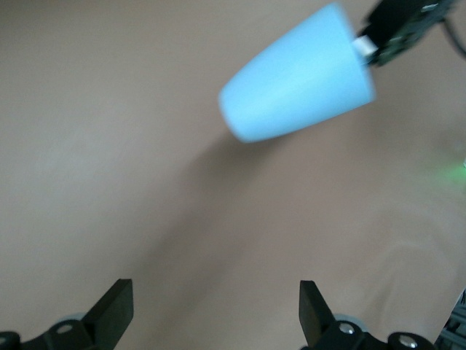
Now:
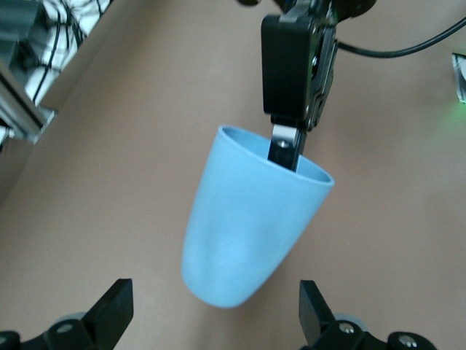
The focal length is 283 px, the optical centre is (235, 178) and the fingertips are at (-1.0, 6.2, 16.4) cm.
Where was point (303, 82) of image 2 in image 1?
[407, 17]
